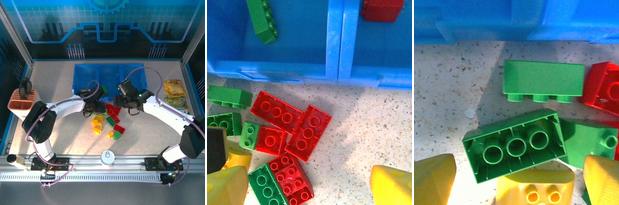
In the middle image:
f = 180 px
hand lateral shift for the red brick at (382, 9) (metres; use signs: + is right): 0.087
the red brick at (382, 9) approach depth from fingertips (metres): 0.169
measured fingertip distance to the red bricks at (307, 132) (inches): 4.8
